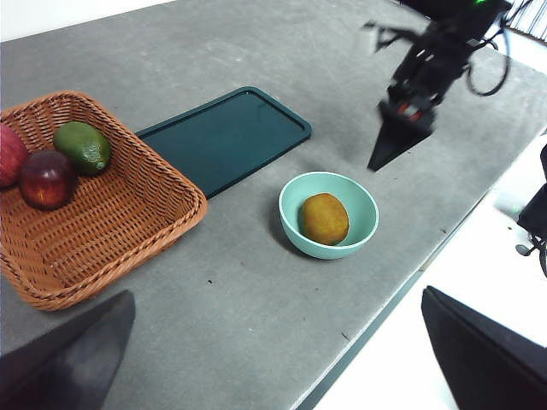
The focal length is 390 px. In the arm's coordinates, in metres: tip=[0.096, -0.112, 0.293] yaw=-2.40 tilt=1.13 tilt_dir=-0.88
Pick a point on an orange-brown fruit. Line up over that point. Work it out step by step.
Orange-brown fruit: pixel (325, 218)
Where the gripper would land: below the image
Offset right in the image ≈ 0.075 m
Offset up in the image ≈ 0.248 m
Image right, in the arm's axes = (cos(yaw), sin(yaw)) = (cos(-2.40), sin(-2.40)) = (-0.737, -0.675)
Image up, in the arm's axes = (-sin(yaw), cos(yaw)) = (0.675, -0.737)
Move = offset right · image right + offset up · image up = 0.075 · (-0.737, -0.675) + 0.248 · (0.675, -0.737) = (0.112, -0.233) m
New position = tip + move = (0.096, -0.112) + (0.112, -0.233) = (0.208, -0.345) m
Distance to move = √(0.112² + (-0.233)²) = 0.259 m
Lined up to begin with (within 0.02 m)? 0.259 ≥ 0.02, so no
